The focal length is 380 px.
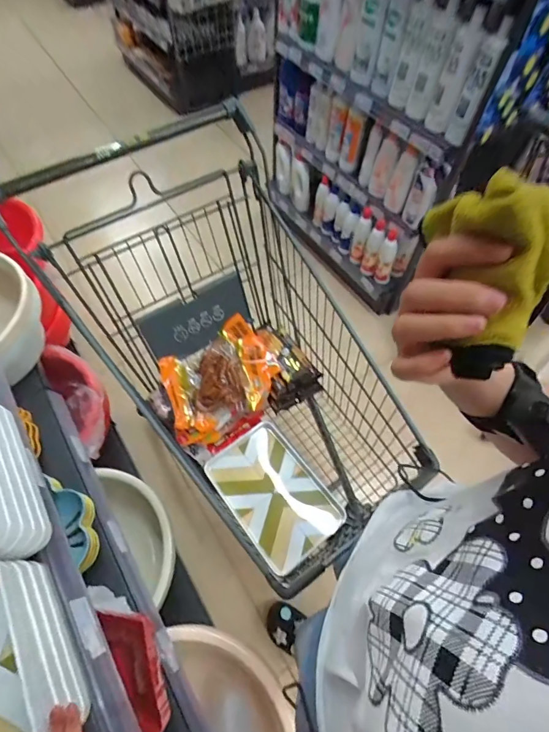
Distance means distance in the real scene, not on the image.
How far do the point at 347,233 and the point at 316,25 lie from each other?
0.720 meters

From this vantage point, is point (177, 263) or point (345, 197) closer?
point (177, 263)

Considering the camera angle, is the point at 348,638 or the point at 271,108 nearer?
the point at 348,638

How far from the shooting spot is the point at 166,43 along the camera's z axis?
2.171 meters

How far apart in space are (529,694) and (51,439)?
95.1 cm

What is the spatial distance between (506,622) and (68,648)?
0.481m

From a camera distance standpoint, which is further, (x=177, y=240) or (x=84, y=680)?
(x=177, y=240)

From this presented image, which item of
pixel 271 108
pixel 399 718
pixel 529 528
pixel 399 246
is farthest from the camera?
pixel 271 108

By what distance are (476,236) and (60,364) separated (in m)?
1.197

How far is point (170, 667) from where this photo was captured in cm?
69.4

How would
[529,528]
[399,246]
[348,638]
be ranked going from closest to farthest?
1. [529,528]
2. [348,638]
3. [399,246]

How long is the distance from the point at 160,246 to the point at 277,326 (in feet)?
1.321

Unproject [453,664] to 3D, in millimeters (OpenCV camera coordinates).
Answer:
(94, 157, 198)

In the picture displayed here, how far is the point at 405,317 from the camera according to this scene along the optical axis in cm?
22.6

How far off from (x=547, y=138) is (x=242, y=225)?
2.522 ft

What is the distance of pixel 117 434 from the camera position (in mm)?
1273

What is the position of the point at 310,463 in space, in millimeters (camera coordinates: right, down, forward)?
(90, 241, 926)

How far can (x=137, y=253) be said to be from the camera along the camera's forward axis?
2.490 feet

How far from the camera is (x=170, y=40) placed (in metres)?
2.127

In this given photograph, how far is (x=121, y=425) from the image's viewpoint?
124.2 centimetres

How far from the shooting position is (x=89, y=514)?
2.419ft

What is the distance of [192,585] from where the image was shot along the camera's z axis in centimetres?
111.4

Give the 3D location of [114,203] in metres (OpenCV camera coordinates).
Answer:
(-0.764, -0.779, 1.801)
